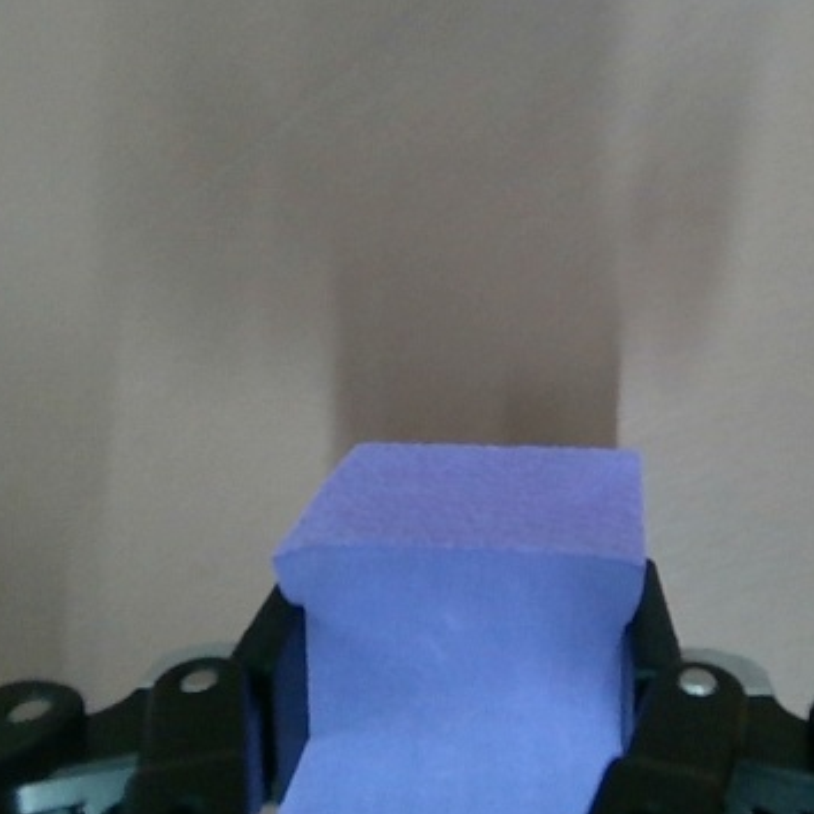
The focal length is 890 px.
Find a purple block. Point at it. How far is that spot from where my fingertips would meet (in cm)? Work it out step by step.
Where the fingertips would meet: pixel (470, 636), depth ≈ 16.4 cm
Purple block: pixel (465, 578), depth ≈ 13.2 cm
Forward = object depth − fingertip depth = 13.2 − 16.4 = -3.2 cm
Right of the fingertips ≈ 0.1 cm
Down from the fingertips ≈ -2.1 cm
Total distance = √(forward² + right² + down²) = √((-3.2)² + 0.1² + (-2.1)²) = 3.8 cm
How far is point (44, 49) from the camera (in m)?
0.201
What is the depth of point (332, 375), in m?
0.211
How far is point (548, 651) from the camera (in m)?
0.132
